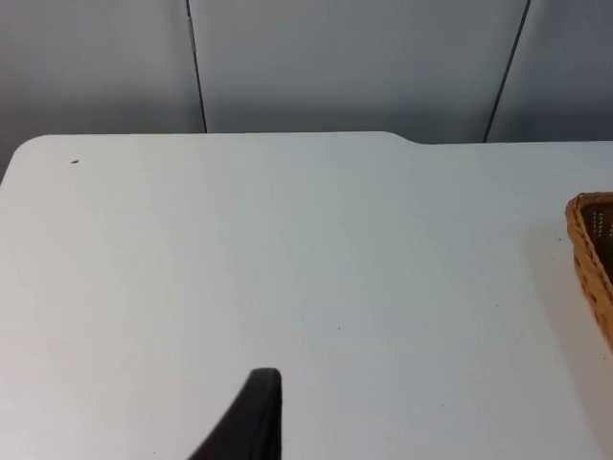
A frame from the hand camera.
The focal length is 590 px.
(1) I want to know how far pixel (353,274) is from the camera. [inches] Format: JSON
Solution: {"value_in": 25.0}
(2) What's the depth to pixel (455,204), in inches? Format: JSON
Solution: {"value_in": 27.8}
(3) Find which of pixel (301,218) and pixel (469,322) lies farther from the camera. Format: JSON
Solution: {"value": "pixel (301,218)"}
